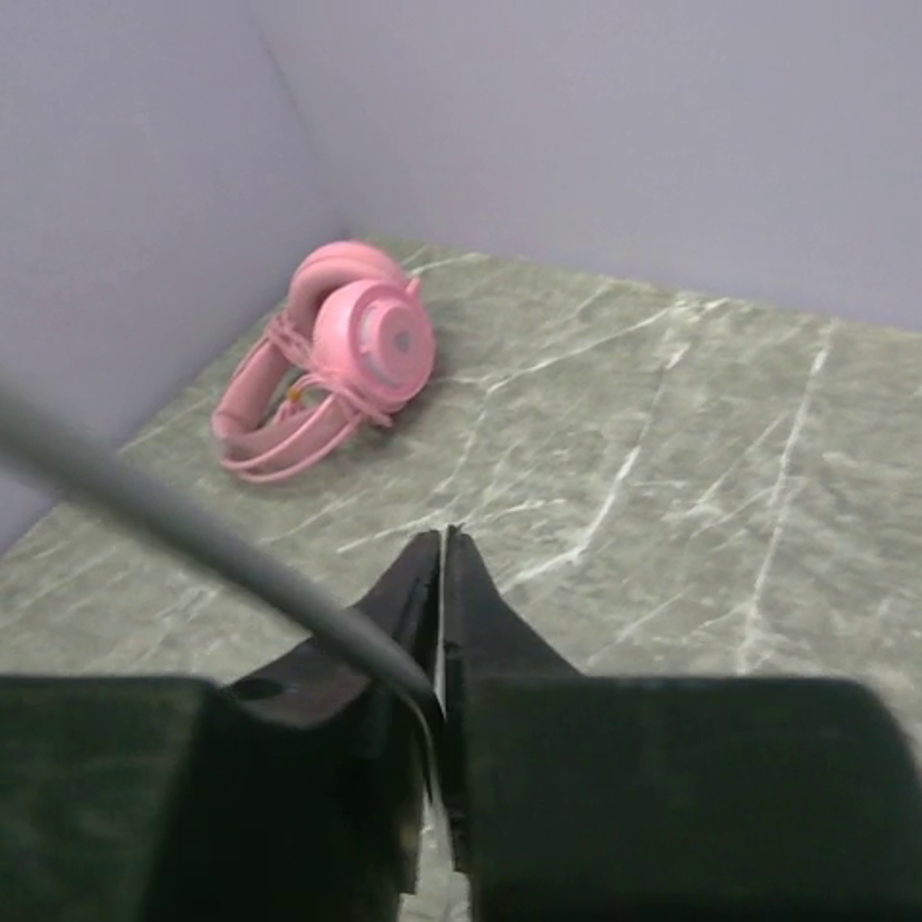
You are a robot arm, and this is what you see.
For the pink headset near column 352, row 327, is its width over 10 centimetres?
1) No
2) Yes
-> 2
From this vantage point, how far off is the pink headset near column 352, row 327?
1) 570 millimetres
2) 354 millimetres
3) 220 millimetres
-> 1
